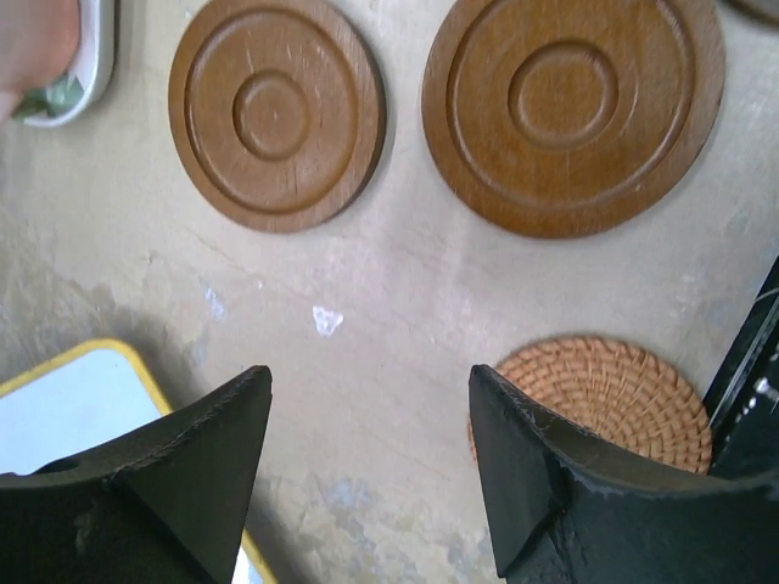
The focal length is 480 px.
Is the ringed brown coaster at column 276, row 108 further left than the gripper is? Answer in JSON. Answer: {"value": true}
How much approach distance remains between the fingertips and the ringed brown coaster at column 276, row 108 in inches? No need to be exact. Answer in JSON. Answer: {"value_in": 5}
